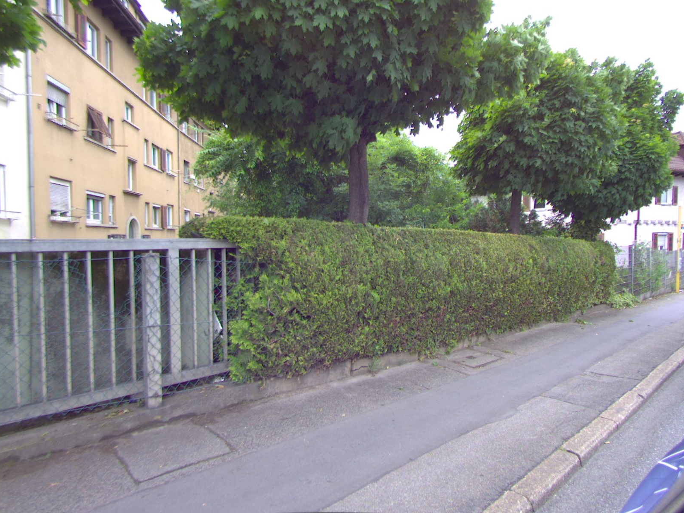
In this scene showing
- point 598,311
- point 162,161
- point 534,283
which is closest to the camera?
point 534,283

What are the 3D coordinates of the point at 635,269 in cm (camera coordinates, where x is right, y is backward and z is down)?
(875, -1288, 38)

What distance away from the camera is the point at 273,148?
5.16 meters

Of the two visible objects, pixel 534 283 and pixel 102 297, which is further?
pixel 534 283

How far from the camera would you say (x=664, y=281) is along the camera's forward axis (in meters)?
14.5

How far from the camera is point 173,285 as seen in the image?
3.29 m

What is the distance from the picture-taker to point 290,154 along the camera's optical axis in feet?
16.8

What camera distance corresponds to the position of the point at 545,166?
7052 millimetres

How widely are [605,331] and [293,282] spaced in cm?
635

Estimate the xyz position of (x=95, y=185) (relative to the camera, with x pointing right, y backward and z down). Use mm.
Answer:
(-9026, -15296, -2516)

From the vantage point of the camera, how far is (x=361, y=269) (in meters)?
4.36

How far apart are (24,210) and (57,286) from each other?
11.0m

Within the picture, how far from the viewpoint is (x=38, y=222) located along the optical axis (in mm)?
12061

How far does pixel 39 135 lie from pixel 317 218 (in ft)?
39.2

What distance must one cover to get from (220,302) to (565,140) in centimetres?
618

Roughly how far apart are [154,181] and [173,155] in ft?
12.1

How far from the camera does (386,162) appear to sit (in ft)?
45.8

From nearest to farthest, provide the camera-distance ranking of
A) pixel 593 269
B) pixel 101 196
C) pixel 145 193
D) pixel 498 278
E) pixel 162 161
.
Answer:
pixel 498 278
pixel 593 269
pixel 101 196
pixel 145 193
pixel 162 161

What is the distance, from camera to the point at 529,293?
279 inches

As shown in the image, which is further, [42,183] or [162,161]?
[162,161]

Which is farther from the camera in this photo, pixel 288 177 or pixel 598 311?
pixel 288 177

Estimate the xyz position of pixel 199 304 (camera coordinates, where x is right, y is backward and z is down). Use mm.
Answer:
(-1212, -3567, 389)

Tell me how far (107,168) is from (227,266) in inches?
604
